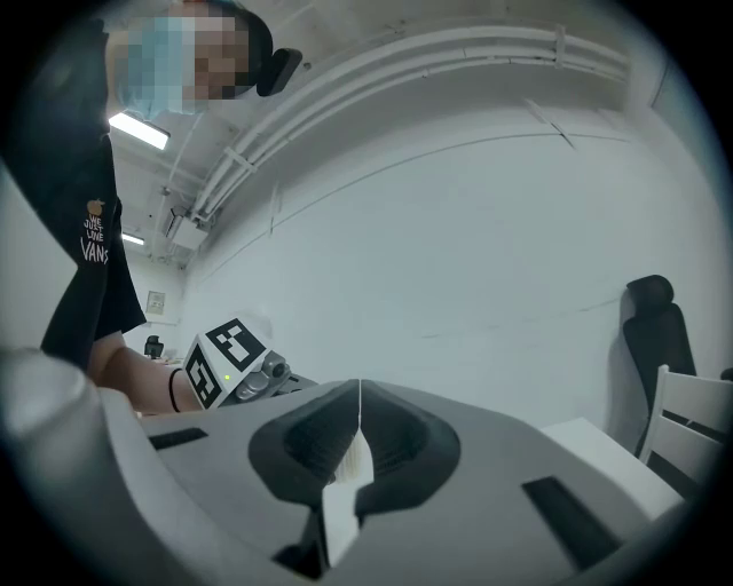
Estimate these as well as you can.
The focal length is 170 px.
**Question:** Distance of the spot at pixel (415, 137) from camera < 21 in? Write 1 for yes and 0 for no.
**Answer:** 0

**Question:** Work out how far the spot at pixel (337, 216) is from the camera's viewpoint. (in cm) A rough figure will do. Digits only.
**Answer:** 112

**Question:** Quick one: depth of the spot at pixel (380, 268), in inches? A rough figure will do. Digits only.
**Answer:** 35

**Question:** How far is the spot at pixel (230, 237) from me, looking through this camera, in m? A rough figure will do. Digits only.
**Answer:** 1.93

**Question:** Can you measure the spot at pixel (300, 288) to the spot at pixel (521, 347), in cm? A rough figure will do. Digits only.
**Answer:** 126

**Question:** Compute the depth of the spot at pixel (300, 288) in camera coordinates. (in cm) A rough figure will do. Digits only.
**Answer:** 115

